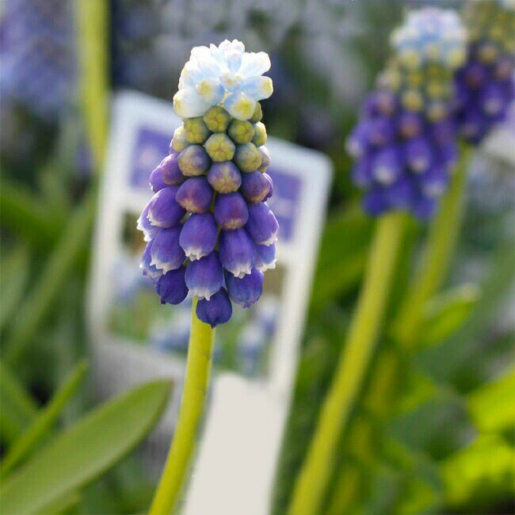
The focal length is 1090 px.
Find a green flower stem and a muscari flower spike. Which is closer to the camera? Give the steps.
Green flower stem: at (433, 258), depth ≈ 26.0 cm
Muscari flower spike: at (214, 187), depth ≈ 16.2 cm
Compare the depths: 16.2 < 26.0
Closer: muscari flower spike
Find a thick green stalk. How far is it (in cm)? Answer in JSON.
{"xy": [187, 416], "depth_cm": 17.4}
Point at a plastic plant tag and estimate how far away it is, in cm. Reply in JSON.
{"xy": [167, 326], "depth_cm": 25.5}
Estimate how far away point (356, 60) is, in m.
0.30
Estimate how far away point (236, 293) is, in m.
0.17
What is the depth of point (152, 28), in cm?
26.7
